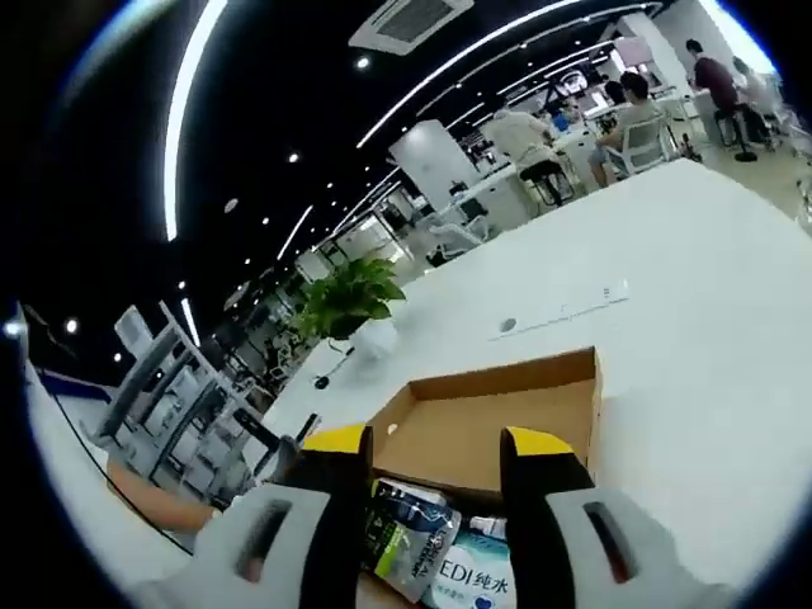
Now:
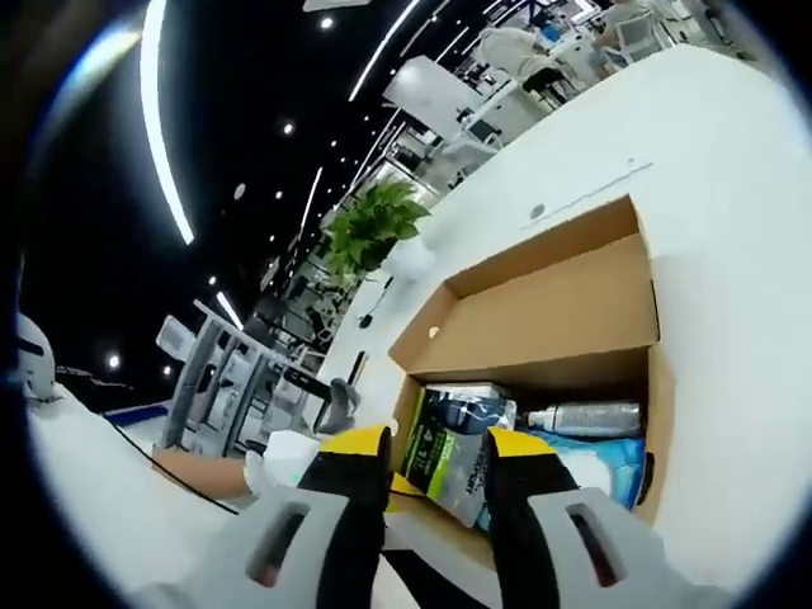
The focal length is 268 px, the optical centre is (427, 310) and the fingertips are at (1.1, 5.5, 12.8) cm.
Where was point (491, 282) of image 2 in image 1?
[453, 394]
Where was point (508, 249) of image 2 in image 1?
[474, 371]
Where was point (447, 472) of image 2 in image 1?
[394, 556]
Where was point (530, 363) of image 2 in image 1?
[477, 489]
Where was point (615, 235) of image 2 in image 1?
[574, 378]
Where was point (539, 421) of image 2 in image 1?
[480, 526]
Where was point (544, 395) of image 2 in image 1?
[487, 506]
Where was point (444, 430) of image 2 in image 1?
[394, 522]
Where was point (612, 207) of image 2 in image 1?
[575, 356]
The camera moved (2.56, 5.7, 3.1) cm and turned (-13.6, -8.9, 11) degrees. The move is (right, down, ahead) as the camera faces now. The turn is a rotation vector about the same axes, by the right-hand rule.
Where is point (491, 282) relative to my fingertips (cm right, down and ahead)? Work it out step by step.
In image 1: (453, 394)
Lens distortion: too large to triangulate
Depth by eye ~ 36.4 cm
Right of the camera ~ 9.0 cm
Down from the camera ~ -3.9 cm
From the fingertips = (right, down, depth) - fingertips = (9.0, -3.9, 36.4) - (1.1, 5.5, 12.8) = (7.9, -9.4, 23.6) cm
Would closing now pinch that exact spot? no
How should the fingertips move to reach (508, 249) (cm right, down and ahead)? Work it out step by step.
In image 1: (474, 371)
Lens distortion: too large to triangulate
Depth by eye ~ 31.5 cm
Right of the camera ~ 10.0 cm
Down from the camera ~ -7.5 cm
From the fingertips = (right, down, depth) - fingertips = (10.0, -7.5, 31.5) - (1.1, 5.5, 12.8) = (8.9, -13.0, 18.7) cm
Would closing now pinch that exact spot? no
